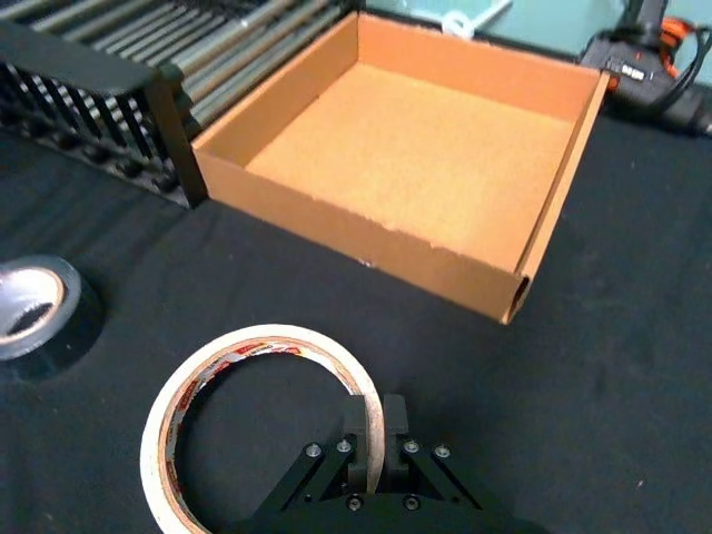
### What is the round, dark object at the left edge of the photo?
A roll of tape

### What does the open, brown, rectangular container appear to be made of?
It appears to be made of cardboard.

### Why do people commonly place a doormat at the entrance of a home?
A doormat allows people to wipe dirt and moisture from their shoes before entering.

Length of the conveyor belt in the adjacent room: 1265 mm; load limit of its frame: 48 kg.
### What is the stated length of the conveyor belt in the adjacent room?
1265 mm

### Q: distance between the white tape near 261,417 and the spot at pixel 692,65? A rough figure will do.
about 351 mm

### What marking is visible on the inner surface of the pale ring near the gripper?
Red printed markings

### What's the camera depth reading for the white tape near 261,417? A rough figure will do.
about 196 mm

